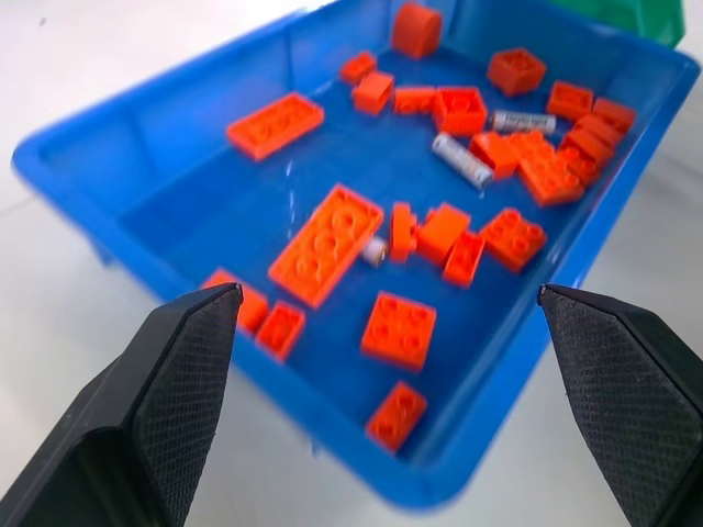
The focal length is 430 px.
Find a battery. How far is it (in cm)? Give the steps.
Position in the image: (475, 170)
Edge pixels: (435, 138), (489, 183)
Apparent span = sqrt((489 - 435)^2 + (183 - 138)^2) = 70 px
Real span: about 4.8 cm
Distance = focal length * real span / apparent span = 430 * 4.8 / 70 = 29.5 cm
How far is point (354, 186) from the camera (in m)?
0.275
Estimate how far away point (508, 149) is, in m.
0.285
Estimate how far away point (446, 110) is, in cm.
31.3
